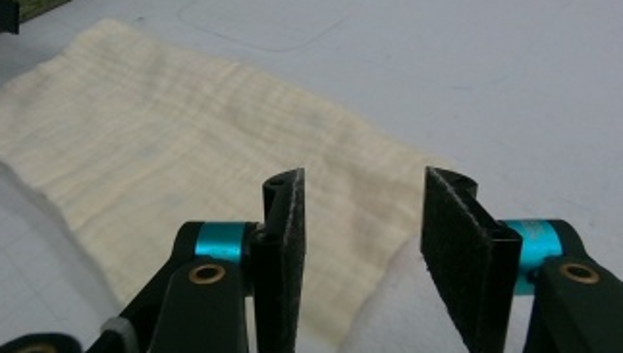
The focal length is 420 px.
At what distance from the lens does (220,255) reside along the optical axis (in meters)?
0.08

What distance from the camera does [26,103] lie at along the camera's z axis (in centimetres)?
29.6

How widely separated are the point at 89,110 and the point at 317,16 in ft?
0.60

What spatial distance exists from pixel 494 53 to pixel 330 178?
0.494 ft

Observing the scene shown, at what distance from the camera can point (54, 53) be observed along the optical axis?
1.132 ft

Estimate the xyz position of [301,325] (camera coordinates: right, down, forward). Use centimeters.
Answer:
(-0.4, 5.7, 16.0)

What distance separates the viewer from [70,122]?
0.27 metres

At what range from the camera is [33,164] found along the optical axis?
24.8 centimetres

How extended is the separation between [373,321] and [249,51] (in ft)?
0.73

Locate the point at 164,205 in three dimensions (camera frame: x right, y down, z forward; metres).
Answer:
(-0.073, 0.015, 0.212)

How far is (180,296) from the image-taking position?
0.06 metres

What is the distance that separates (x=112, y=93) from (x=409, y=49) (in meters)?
0.21

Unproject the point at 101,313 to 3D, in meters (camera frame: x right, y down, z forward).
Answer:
(-0.087, 0.057, 0.174)

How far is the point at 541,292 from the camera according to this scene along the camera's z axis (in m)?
0.07

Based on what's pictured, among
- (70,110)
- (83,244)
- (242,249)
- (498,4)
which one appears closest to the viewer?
(242,249)

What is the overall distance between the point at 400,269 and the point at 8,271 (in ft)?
0.59

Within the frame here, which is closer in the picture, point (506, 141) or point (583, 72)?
point (506, 141)

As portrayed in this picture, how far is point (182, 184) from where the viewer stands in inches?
8.70

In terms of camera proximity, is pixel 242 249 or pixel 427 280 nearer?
pixel 242 249

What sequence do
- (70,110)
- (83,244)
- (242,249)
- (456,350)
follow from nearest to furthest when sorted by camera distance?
(242,249) < (456,350) < (83,244) < (70,110)

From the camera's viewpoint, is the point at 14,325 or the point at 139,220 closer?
the point at 14,325

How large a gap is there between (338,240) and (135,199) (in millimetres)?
108

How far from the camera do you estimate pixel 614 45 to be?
0.27 meters
